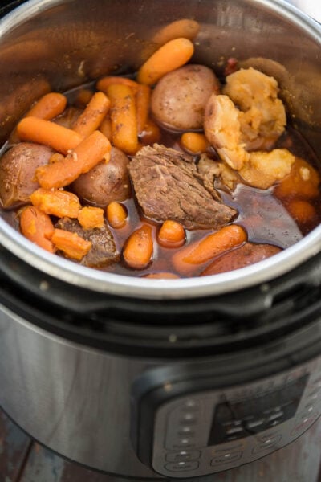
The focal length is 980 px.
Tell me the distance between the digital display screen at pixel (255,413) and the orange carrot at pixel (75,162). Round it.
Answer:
Roughly 0.22 m.
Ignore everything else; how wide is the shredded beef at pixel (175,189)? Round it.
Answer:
Close to 0.05 m.
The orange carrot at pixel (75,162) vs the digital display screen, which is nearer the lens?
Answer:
I'd say the digital display screen.
